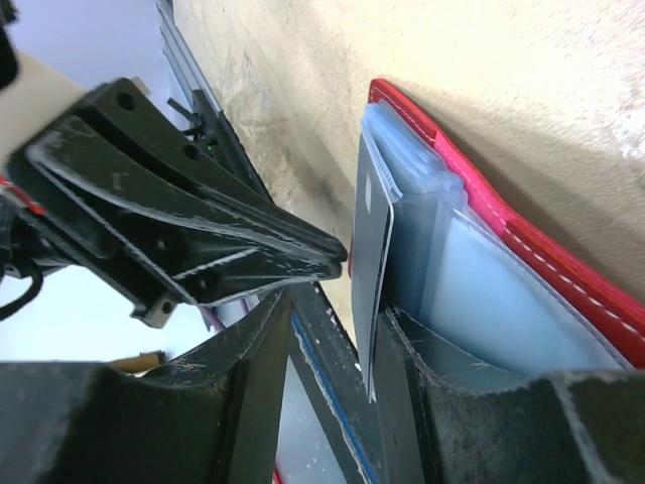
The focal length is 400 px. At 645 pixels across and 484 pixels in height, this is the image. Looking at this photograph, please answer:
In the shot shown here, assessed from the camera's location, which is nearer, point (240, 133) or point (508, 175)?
point (508, 175)

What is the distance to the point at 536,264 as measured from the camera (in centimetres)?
9.5

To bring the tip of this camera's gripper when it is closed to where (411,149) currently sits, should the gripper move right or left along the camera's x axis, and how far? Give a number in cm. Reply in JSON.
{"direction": "right", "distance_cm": 2.6}

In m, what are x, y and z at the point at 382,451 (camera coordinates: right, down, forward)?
(0.031, 0.120, 0.233)

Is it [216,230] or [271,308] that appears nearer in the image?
[271,308]

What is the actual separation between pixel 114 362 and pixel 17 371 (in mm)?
2672

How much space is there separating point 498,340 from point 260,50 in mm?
234

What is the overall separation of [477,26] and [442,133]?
3.0 centimetres

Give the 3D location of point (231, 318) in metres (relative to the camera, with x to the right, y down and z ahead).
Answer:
(-0.149, 0.105, 0.596)

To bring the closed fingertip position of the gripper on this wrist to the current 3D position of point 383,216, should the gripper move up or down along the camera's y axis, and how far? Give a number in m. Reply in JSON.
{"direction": "up", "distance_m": 0.028}

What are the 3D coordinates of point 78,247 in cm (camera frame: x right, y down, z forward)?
(-10.8, 0.0, 16.8)

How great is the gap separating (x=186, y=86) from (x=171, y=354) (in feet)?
7.440

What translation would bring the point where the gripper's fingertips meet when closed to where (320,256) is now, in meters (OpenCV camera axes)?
(-0.003, -0.014, 0.014)

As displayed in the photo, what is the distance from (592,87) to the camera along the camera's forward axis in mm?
89

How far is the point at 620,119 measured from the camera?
86mm

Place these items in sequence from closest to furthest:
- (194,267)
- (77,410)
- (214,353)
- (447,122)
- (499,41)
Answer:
(77,410) → (214,353) → (499,41) → (447,122) → (194,267)

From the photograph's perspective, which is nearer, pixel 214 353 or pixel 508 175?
pixel 214 353

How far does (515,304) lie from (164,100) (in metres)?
0.646

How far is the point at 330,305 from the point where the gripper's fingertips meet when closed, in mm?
111

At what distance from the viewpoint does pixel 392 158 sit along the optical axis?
0.413ft

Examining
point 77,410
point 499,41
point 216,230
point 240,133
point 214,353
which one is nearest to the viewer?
point 77,410

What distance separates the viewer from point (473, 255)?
108mm

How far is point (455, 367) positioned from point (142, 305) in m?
0.160

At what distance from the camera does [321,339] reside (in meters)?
0.280

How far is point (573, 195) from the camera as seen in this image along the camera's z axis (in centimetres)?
9.9

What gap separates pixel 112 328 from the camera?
244.8 cm

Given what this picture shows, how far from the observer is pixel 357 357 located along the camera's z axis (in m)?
0.237
